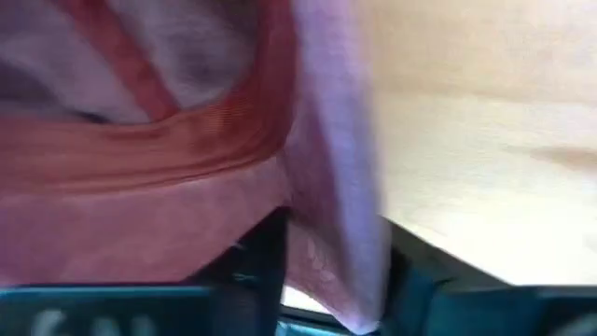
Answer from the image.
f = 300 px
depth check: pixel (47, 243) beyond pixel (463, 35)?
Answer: Yes
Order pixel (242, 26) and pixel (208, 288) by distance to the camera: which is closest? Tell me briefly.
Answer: pixel (208, 288)
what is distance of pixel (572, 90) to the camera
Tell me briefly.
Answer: It's about 3.2 in away.
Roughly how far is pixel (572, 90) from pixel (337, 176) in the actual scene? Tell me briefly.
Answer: Roughly 2.6 in in a straight line.
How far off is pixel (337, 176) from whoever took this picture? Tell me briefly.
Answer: Pixel (337, 176) sits about 3.6 in away.
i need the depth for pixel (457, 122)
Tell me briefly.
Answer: Depth: 3.6 in.
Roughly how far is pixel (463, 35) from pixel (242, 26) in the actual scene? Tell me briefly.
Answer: They're about 2.4 in apart.
